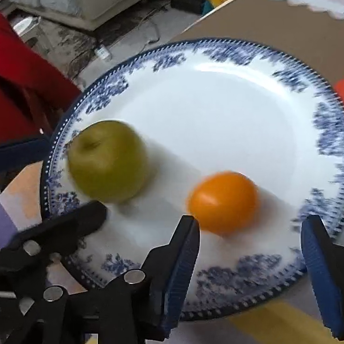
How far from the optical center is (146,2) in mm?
1845

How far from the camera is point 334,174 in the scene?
14.3 cm

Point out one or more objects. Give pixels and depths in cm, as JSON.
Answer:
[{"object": "plate", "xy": [227, 104], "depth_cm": 20.0}, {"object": "orange", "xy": [223, 201], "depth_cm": 13.7}, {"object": "apple", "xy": [106, 160], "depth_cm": 14.9}]

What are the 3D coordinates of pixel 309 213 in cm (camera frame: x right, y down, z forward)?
(7.1, 2.3, 13.7)

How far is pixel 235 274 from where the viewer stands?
13.2 centimetres

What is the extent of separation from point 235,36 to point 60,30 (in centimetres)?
233.8

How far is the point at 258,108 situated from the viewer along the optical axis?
0.190m

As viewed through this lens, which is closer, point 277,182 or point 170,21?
point 277,182

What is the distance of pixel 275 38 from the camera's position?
0.234 metres

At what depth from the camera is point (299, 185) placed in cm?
15.0

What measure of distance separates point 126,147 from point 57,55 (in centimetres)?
204.6

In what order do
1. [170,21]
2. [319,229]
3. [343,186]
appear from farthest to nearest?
[170,21] → [343,186] → [319,229]

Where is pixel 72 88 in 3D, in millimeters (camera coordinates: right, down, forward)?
(-150, -115, 390)

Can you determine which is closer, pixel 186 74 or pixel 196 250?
pixel 196 250

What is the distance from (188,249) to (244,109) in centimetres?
12.7

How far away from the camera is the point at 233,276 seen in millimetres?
132

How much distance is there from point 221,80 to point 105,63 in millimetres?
1535

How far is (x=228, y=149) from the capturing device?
18.1cm
